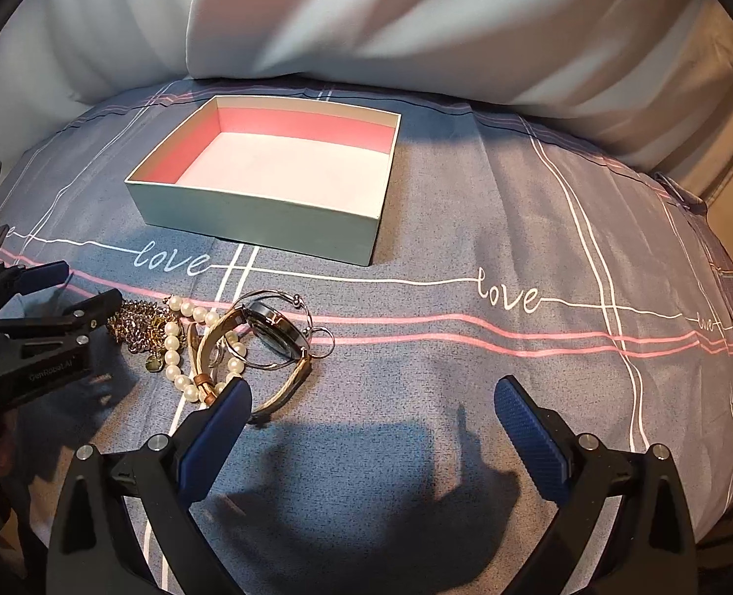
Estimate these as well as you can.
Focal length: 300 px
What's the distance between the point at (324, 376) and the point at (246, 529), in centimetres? 9.6 cm
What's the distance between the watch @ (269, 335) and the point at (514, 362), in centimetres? 15.0 cm
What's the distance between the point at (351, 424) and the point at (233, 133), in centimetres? 31.0 cm
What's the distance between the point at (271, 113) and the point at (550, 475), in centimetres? 33.8 cm
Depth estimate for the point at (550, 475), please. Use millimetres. 64 mm
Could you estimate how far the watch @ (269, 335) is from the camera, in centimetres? 15.2 cm
